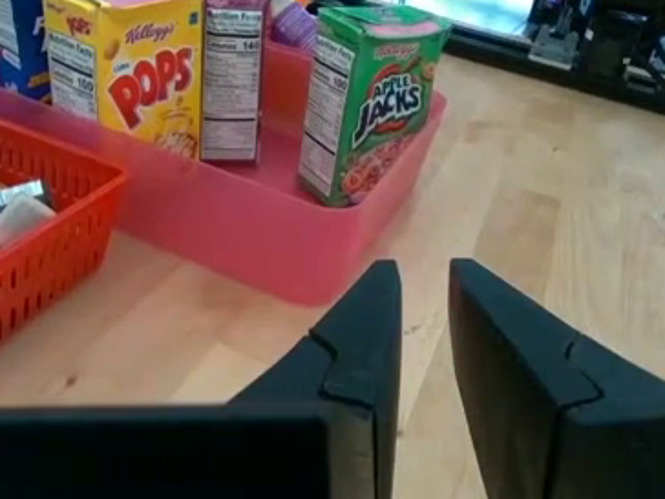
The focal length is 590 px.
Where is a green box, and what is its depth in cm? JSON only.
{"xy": [379, 44], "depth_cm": 33.2}
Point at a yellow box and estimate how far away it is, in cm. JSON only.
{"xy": [123, 24], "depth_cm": 29.3}
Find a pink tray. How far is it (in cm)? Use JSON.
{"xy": [232, 216], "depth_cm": 28.9}
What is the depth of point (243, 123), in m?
0.389
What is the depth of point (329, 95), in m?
0.352
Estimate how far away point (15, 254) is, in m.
0.229
